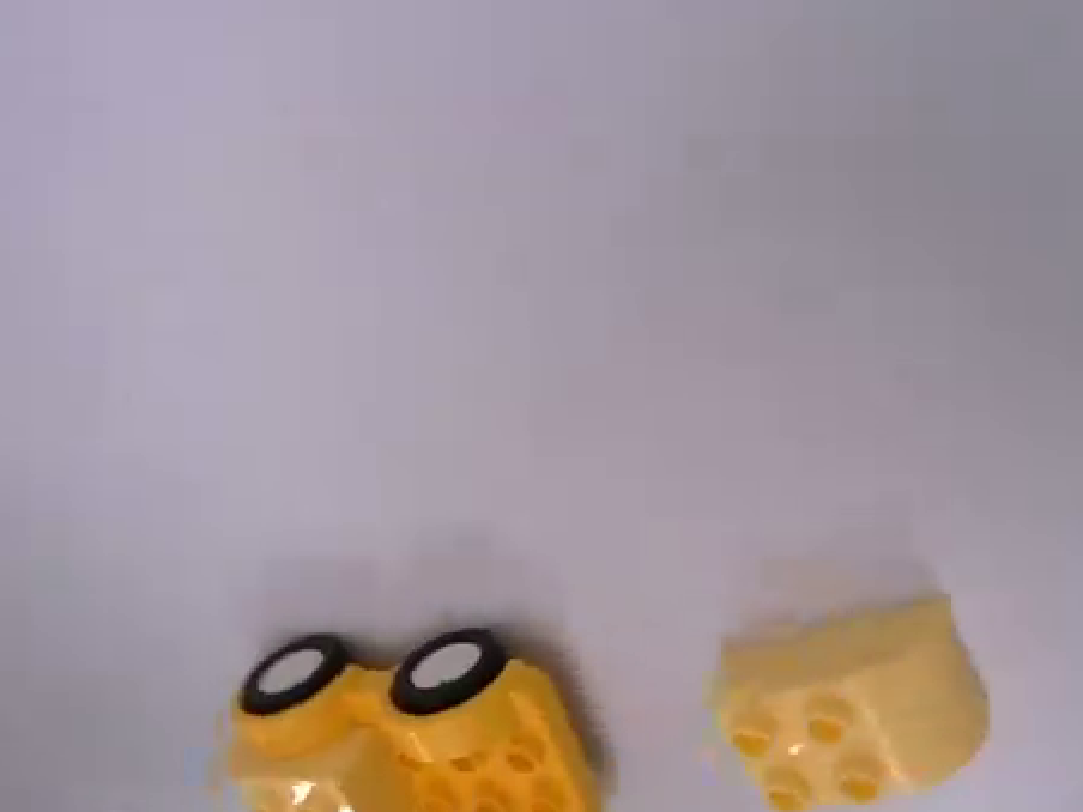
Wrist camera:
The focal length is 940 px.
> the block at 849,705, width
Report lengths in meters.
0.052 m
